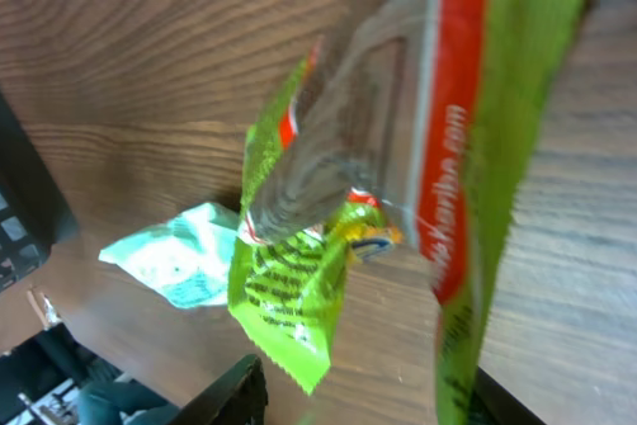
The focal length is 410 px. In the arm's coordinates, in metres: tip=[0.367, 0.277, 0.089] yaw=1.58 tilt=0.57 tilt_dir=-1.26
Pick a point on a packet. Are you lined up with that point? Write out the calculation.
Packet: at (437, 138)
Where the gripper would land: (482, 198)
Gap right in the picture: about 0.003 m
Gap up in the picture: about 0.050 m
Picture right, in the arm's axes = (cos(yaw), sin(yaw)) = (cos(1.58), sin(1.58)) = (-0.009, 1.000)
Picture up, in the arm's axes = (-sin(yaw), cos(yaw)) = (-1.000, -0.009)
Move = gap right * picture right + gap up * picture up = 0.003 * (-0.009, 1.000) + 0.050 * (-1.000, -0.009) = (-0.050, 0.003) m
New position = tip + move = (0.367, 0.277) + (-0.050, 0.003) = (0.317, 0.280) m
Length of the move = sqrt((-0.050)^2 + 0.003^2) = 0.050 m
Lined up (within 0.02 m)? 0.050 >= 0.02, so no
